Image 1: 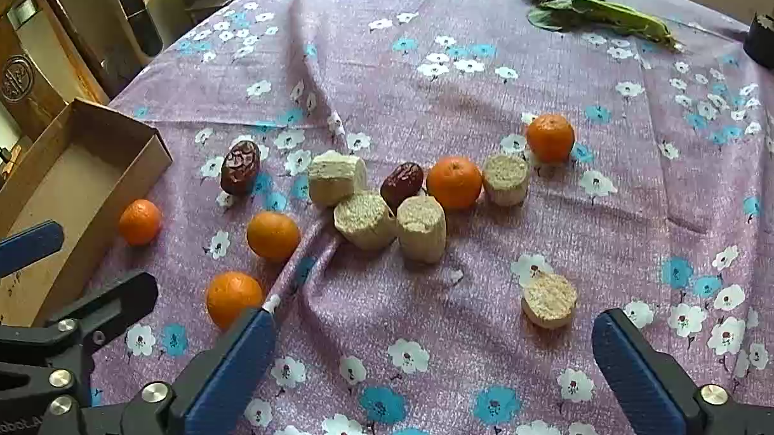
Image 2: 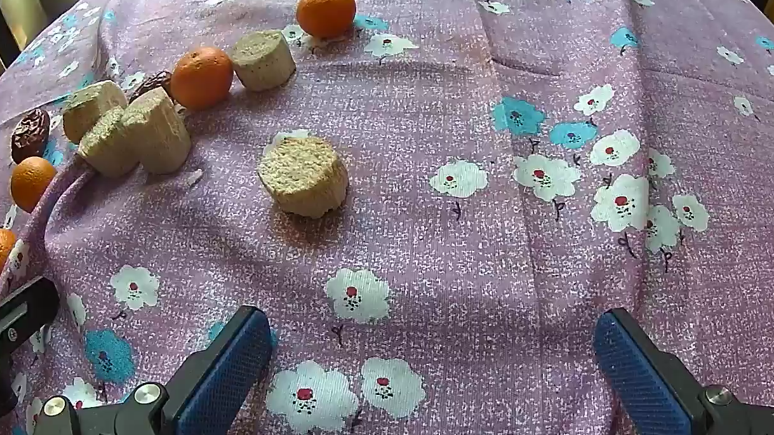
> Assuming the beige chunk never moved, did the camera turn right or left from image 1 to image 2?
right
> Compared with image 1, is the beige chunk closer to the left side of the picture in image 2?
yes
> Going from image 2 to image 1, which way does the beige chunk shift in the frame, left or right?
right
